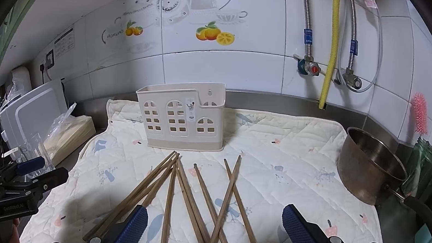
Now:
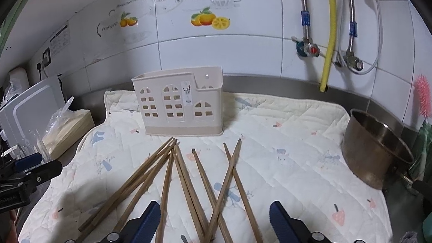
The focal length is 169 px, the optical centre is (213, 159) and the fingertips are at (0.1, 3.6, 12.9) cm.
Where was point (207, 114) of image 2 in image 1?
[209, 130]
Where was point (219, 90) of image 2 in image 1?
[222, 107]
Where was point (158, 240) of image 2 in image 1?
out of view
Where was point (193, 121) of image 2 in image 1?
[195, 136]
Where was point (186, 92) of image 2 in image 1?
[189, 108]
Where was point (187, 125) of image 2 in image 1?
[189, 140]
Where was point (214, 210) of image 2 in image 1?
[215, 225]
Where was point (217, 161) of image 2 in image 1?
[218, 177]
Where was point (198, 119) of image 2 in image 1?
[200, 134]
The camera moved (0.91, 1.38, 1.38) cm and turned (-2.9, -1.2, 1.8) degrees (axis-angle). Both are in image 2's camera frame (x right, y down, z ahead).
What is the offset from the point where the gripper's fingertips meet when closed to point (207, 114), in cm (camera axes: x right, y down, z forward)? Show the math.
In image 1: (209, 130)
Lens distortion: small
Without the rotation = (209, 130) rotated by (2.9, 1.2, -1.8) degrees = (211, 121)
Shift in y = 121 - 114 = 7 px, too small to triangulate
Estimated depth ≈ 33.5 cm
Right of the camera ≈ -1.2 cm
Down from the camera ≈ -9.2 cm
Offset = (right, down, depth) - fingertips = (-1.2, -9.2, 33.5) - (0.1, 3.6, 12.9) = (-1.3, -12.8, 20.6) cm
Between the fingers? no
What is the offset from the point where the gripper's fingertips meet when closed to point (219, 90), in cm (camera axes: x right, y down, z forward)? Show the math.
In image 1: (222, 107)
Lens distortion: small
Without the rotation = (222, 107) rotated by (2.9, 1.2, -1.8) degrees = (224, 97)
Shift in y = 97 - 90 = 7 px, too small to triangulate
Estimated depth ≈ 30.4 cm
Right of the camera ≈ 1.2 cm
Down from the camera ≈ -13.3 cm
Offset = (right, down, depth) - fingertips = (1.2, -13.3, 30.4) - (0.1, 3.6, 12.9) = (1.1, -16.9, 17.5) cm
Between the fingers? no
